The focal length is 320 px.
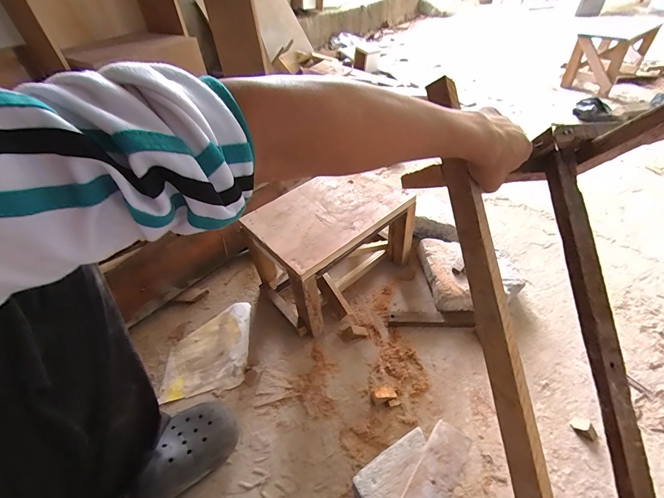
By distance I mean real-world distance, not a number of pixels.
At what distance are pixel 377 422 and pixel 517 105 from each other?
1833 mm

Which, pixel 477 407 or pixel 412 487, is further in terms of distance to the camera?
pixel 477 407

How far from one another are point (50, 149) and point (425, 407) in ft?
2.13

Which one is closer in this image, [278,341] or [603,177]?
[278,341]

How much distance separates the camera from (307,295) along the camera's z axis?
621 millimetres

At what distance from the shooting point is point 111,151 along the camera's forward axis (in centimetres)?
16.1

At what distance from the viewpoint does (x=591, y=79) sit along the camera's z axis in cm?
182.7

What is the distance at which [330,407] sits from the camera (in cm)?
61.9

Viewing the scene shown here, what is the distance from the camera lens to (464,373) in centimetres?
65.0

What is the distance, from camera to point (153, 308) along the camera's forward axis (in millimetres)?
778

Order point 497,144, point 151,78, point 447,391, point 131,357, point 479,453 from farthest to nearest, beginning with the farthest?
point 447,391 → point 479,453 → point 131,357 → point 497,144 → point 151,78

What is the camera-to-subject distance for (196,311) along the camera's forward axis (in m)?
0.80

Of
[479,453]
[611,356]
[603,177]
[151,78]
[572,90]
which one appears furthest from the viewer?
[572,90]

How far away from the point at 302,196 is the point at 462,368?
498 millimetres

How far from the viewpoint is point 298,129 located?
216 mm

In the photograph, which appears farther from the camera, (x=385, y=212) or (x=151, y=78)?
(x=385, y=212)

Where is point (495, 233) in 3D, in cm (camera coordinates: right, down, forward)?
(47.0, -4.5, 93.4)

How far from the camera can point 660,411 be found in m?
0.57

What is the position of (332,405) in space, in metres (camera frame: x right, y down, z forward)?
(0.001, 0.300, 0.621)

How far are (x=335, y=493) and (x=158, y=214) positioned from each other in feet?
1.81

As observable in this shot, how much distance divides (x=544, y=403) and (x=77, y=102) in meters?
0.77

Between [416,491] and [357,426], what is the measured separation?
0.555 feet

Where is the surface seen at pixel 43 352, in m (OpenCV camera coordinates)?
(-0.251, 0.090, 0.282)
